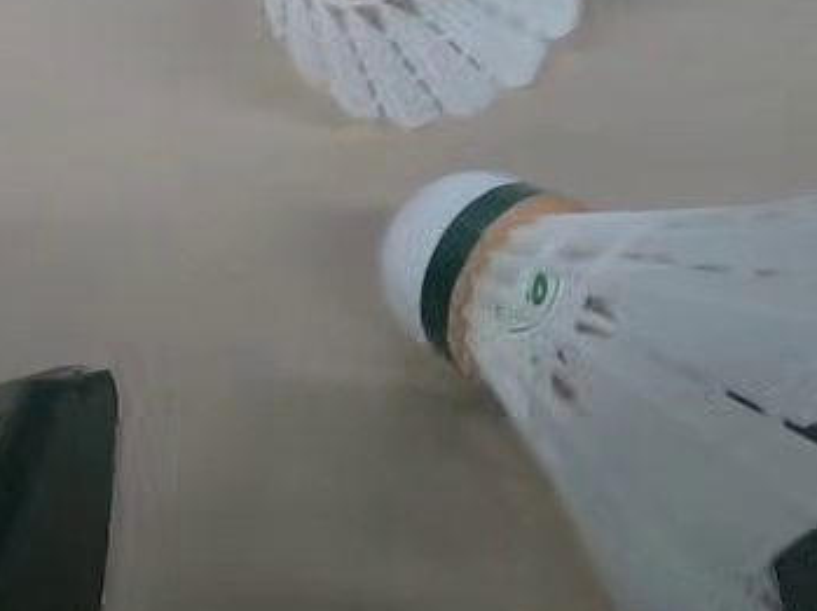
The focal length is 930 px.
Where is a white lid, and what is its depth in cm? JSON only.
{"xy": [410, 239], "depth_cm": 11.2}
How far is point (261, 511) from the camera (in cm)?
10.5
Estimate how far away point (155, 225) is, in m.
0.142
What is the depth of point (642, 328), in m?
0.099
